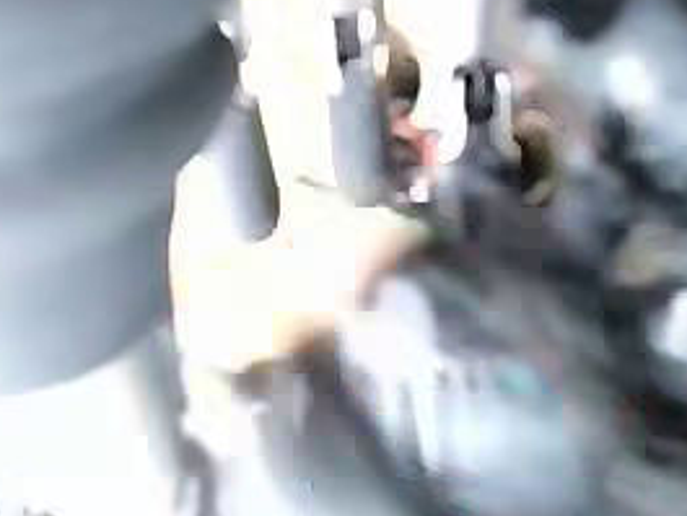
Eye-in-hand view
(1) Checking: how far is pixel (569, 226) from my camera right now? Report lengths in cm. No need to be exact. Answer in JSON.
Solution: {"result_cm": 11}
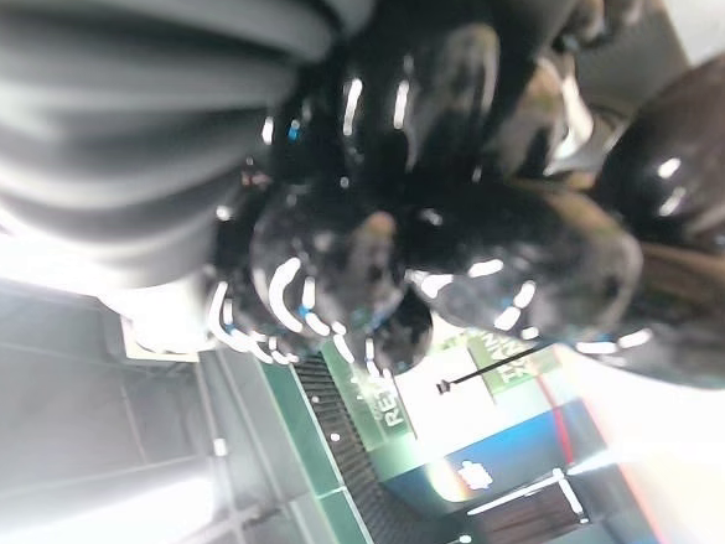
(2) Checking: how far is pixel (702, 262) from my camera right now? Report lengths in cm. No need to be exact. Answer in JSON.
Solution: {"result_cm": 7}
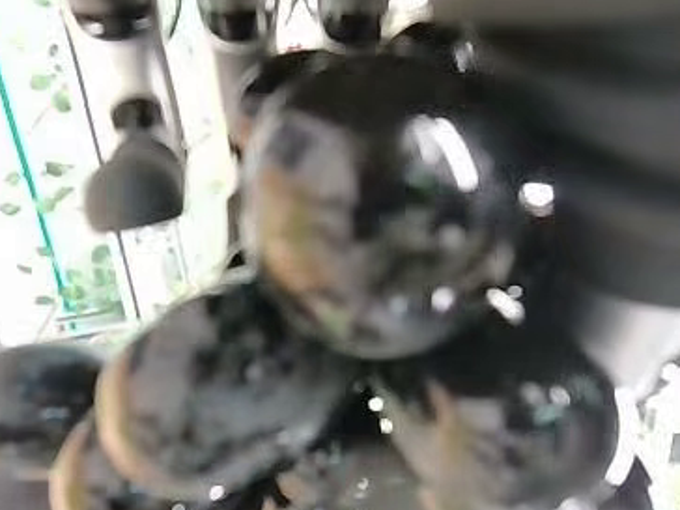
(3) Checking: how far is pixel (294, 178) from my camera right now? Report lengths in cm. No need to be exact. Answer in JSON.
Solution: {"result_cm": 6}
